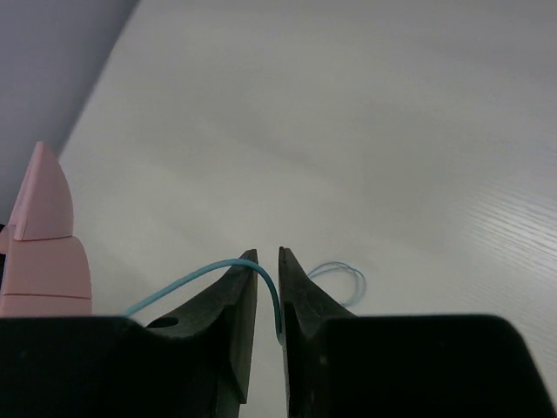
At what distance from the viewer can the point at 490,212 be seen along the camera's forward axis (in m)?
0.28

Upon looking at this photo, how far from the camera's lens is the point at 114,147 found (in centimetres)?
52.8

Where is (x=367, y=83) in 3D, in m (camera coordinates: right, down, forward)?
(0.092, -0.135, 0.360)

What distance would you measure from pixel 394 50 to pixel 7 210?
0.70 m

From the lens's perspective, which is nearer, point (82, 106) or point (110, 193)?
point (110, 193)

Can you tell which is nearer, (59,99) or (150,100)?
(150,100)

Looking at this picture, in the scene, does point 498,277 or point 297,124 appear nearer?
point 498,277

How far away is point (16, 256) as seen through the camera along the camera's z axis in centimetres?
13.3

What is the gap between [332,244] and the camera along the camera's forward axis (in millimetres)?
339

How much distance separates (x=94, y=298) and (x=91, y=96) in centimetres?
34.5

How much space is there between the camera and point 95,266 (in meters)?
0.49

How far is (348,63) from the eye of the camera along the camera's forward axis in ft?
1.23

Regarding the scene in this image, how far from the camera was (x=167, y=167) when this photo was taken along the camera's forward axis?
1.528ft

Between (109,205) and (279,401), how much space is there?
36.1 centimetres

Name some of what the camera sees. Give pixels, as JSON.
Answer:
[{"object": "thin blue cable", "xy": [191, 278]}]

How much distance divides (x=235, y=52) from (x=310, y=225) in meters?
0.26

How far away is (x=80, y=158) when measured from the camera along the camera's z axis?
1.847ft

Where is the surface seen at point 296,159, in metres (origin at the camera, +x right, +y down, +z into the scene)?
(0.018, -0.057, 0.378)
